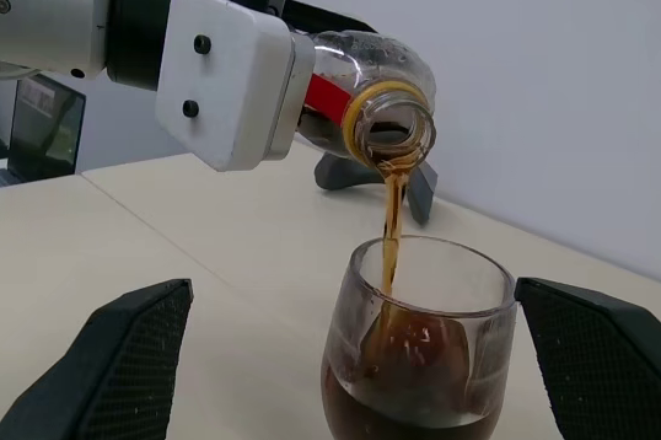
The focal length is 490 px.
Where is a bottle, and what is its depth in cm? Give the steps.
Location: (370, 100)
Edges: (309, 89), (433, 110)
Apparent size = sqrt((433 - 309)**2 + (110 - 89)**2) = 126 px
Actual size ~ 4.1 cm
Depth = focal length * actual size / apparent size = 490 * 4.1 / 126 = 15.9 cm
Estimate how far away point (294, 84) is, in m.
0.15
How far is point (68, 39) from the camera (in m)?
0.18
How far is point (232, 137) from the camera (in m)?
0.15
